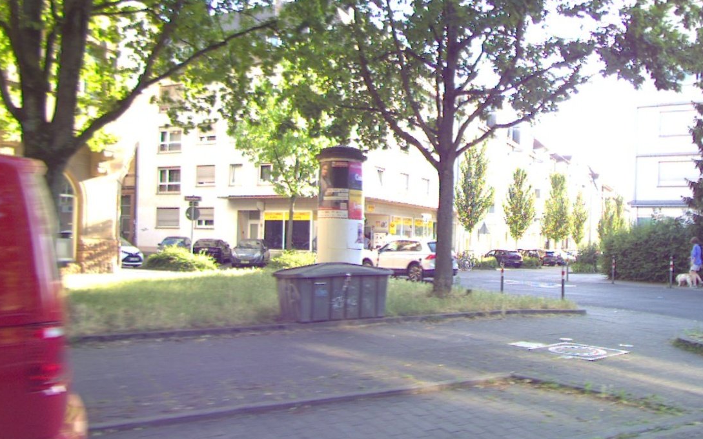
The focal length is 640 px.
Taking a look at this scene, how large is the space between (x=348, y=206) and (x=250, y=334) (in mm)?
10878

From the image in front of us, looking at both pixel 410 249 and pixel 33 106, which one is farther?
pixel 410 249

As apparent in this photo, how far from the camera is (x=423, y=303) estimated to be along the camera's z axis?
10.9 metres

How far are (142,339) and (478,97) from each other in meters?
7.79

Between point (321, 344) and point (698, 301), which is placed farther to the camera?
point (698, 301)

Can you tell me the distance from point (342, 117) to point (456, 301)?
8100 millimetres

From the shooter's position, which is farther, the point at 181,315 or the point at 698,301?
the point at 698,301

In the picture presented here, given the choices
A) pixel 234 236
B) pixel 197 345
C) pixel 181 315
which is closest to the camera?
pixel 197 345

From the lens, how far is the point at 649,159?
37.4 m

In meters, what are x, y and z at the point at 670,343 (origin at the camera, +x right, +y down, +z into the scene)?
(4.49, 1.67, 8.59)

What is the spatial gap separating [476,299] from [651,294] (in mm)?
7920

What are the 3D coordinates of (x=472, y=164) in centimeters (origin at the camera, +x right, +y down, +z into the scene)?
(830, -358, 4279)

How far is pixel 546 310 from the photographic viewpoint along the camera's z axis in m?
11.6

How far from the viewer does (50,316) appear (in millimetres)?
3267

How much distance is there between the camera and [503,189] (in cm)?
6596

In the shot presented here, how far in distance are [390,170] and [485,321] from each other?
109 ft

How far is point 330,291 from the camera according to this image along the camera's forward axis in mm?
9841

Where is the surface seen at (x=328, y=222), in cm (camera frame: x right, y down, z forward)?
(-68, 9, 1933)

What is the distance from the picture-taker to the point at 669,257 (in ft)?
76.1

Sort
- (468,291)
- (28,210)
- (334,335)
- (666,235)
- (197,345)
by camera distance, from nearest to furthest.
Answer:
(28,210)
(197,345)
(334,335)
(468,291)
(666,235)

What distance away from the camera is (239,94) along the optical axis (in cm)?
1555

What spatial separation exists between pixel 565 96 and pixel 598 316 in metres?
6.00

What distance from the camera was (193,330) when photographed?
350 inches
